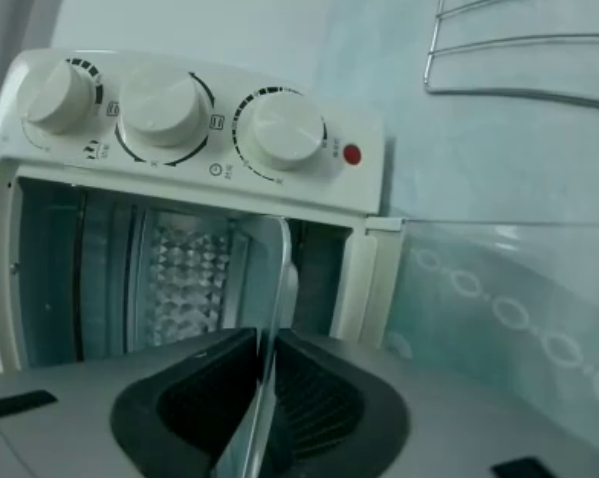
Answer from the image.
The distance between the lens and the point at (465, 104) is 10.7 centimeters.
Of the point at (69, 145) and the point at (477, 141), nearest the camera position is the point at (69, 145).
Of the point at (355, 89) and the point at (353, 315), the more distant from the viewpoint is the point at (355, 89).
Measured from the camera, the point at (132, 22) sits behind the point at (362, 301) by 12.5 centimeters.
